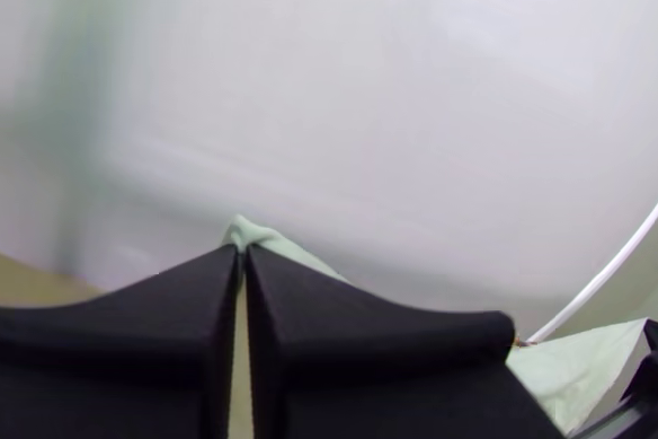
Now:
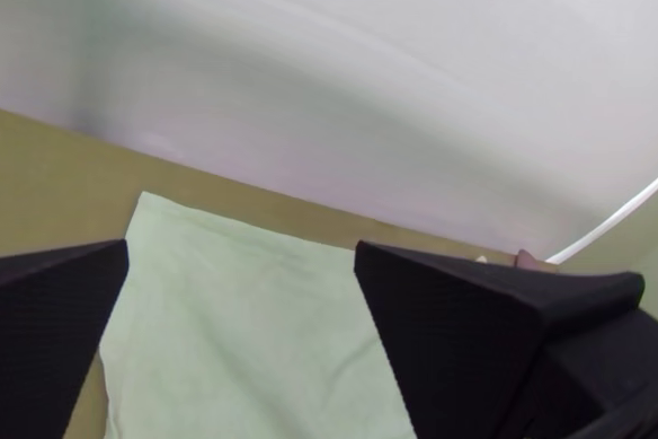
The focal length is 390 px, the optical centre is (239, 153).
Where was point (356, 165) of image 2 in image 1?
hidden
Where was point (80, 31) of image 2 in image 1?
[60, 191]
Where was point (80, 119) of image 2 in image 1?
[61, 259]
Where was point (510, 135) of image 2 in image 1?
[451, 255]
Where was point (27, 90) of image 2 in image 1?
[15, 232]
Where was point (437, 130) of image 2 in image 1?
[378, 262]
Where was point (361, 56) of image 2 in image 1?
[299, 211]
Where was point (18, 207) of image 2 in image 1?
hidden
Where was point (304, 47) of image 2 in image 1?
[249, 208]
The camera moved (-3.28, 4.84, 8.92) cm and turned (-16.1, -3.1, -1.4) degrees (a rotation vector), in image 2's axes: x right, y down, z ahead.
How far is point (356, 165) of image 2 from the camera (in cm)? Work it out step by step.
Match in image 1: hidden, so can't triangulate
Depth ≈ 58.4 cm
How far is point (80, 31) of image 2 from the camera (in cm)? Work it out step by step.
Match in image 1: (60, 191)
Lens distortion: too large to triangulate
Depth ≈ 41.6 cm
